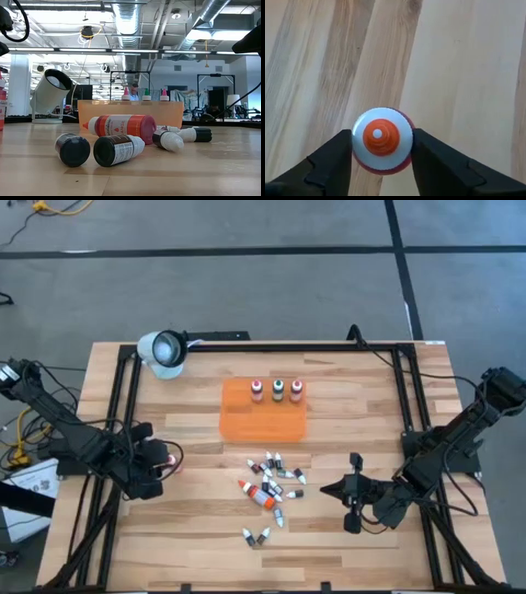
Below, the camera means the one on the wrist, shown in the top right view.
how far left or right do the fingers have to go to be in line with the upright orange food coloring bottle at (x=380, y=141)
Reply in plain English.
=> The side offset from the fingertips to the upright orange food coloring bottle at (x=380, y=141) works out to 2 mm left.
